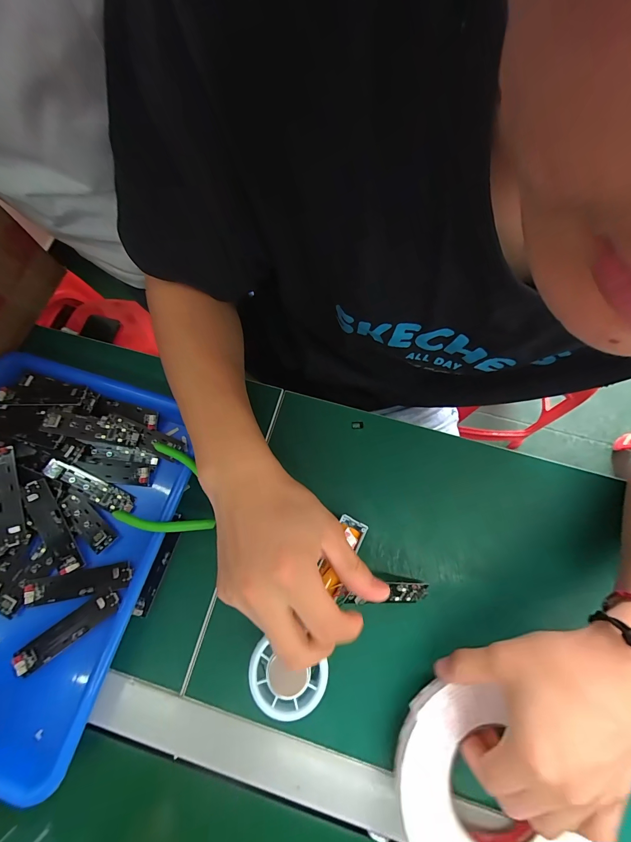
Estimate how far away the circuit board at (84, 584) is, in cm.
31.2
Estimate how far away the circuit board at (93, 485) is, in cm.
33.4
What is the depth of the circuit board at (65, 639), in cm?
30.4
